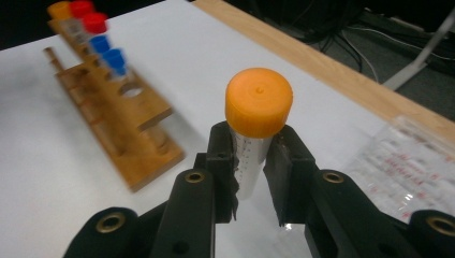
**Question:** Please tell me the depth of the orange cap seen at 258,90 as seen from the camera.
(1) 2.8 centimetres
(2) 5.8 centimetres
**Answer:** (2) 5.8 centimetres

**Question:** Do you know how wide the orange cap seen at 258,90 is?
**Answer:** 1.6 centimetres

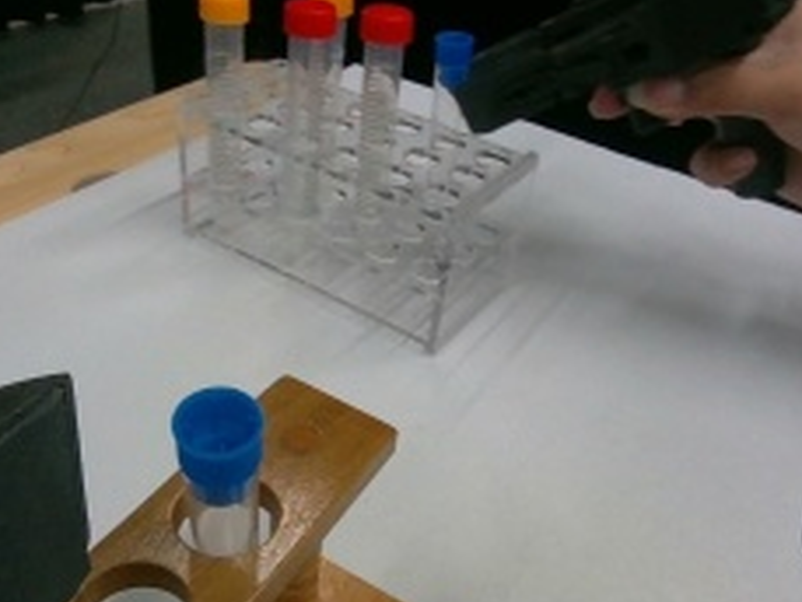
**Question:** Please tell me the depth of the red cap seen at 386,19 as seen from the camera.
(1) 6.6 centimetres
(2) 18.6 centimetres
(3) 11.1 centimetres
(4) 31.1 centimetres
**Answer:** (4) 31.1 centimetres

**Question:** Do you know how wide the blue cap seen at 218,421 is?
**Answer:** 1.5 centimetres

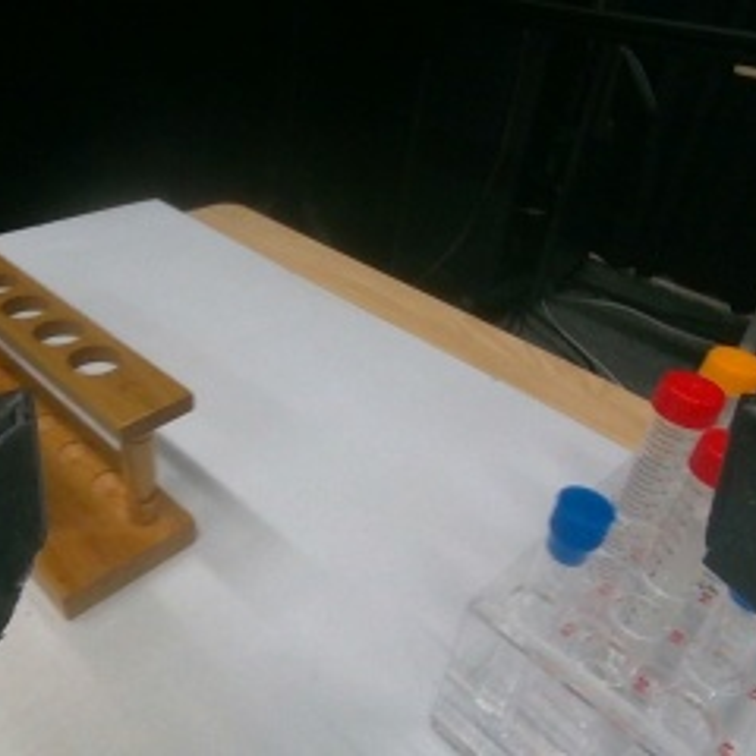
**Question:** Please tell me the depth of the blue cap seen at 587,511 as seen from the camera.
(1) 29.2 centimetres
(2) 44.4 centimetres
(3) 19.2 centimetres
**Answer:** (3) 19.2 centimetres

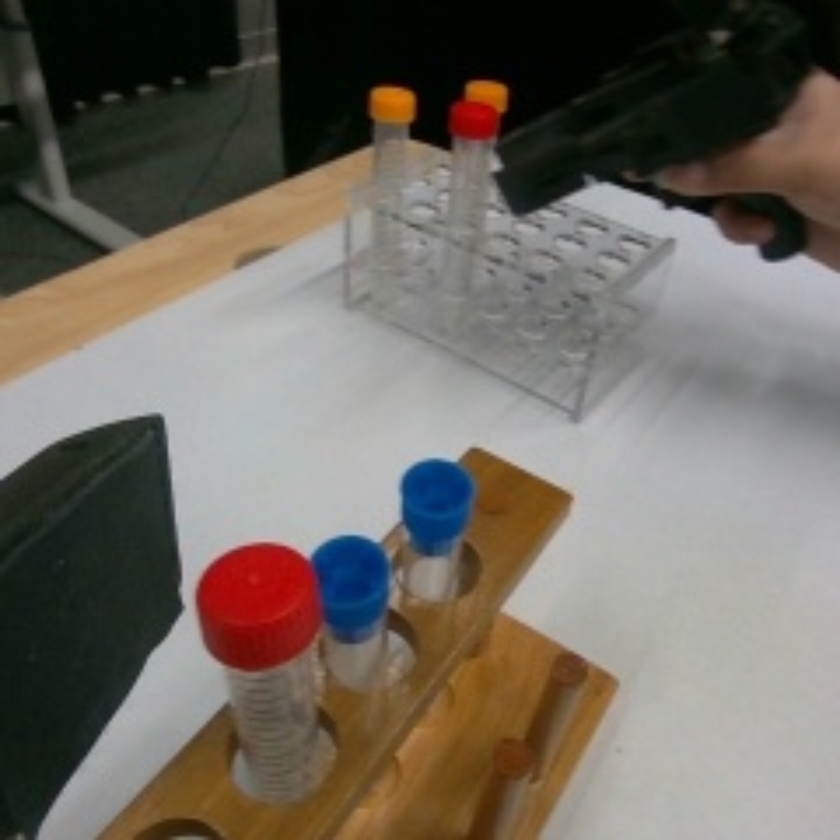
**Question:** Please tell me the depth of the blue cap seen at 432,481 as seen from the camera.
(1) 75.7 centimetres
(2) 159.8 centimetres
(3) 17.0 centimetres
(4) 35.9 centimetres
**Answer:** (3) 17.0 centimetres

